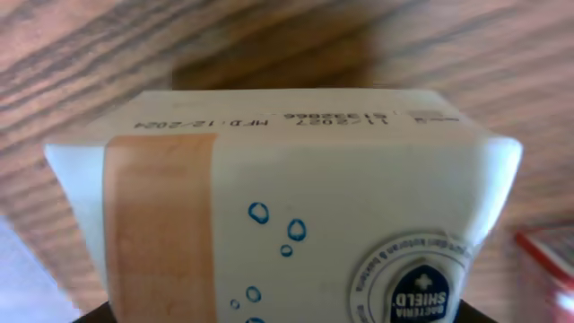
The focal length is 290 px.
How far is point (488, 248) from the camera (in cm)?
11.6
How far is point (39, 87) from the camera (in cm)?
9.7
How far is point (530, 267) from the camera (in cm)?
11.8
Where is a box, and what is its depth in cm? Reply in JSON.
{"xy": [280, 205], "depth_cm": 5.3}
